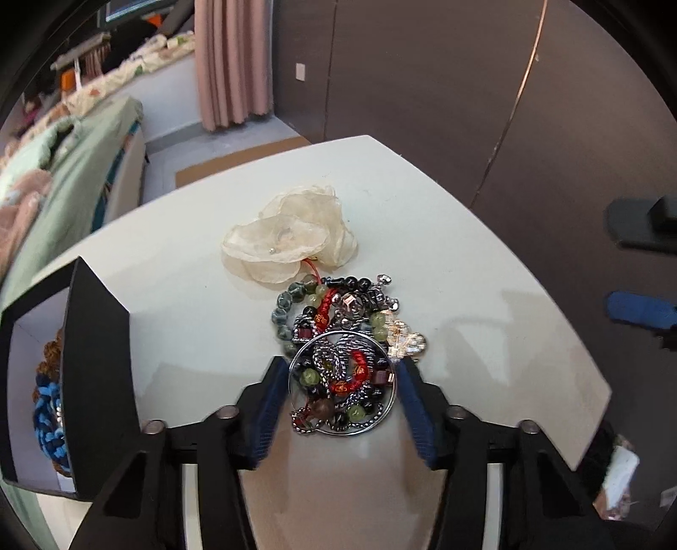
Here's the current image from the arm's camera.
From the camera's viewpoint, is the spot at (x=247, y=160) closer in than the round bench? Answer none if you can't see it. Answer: none
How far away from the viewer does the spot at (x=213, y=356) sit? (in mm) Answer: 124
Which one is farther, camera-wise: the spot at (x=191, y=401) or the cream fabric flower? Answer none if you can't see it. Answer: cream fabric flower
